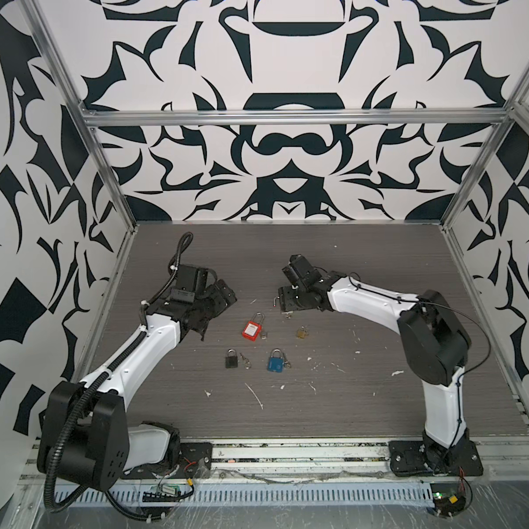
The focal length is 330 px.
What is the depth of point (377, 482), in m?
0.731
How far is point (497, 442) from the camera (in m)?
0.795
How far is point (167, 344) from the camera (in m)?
0.573
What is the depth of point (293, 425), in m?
0.809
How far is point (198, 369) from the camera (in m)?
0.901
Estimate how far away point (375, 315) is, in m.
0.612
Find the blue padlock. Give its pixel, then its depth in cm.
(276, 362), 90.5 cm
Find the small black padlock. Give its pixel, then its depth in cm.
(231, 360), 90.1 cm
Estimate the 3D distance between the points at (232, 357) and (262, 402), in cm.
14.1
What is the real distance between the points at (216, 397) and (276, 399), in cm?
15.2
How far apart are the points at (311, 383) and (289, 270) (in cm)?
31.7
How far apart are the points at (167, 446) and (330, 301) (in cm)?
42.5
